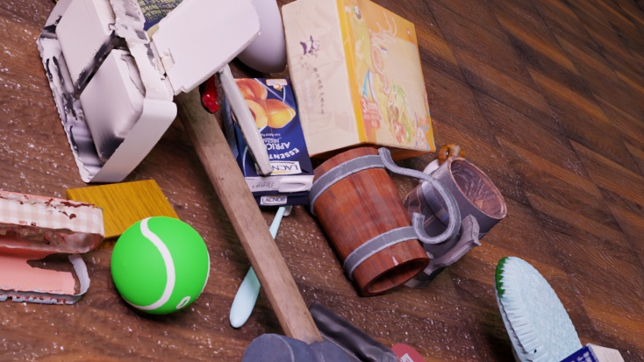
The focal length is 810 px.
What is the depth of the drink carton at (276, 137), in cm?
71.3
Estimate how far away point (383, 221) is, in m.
0.668
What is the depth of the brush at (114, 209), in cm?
56.3
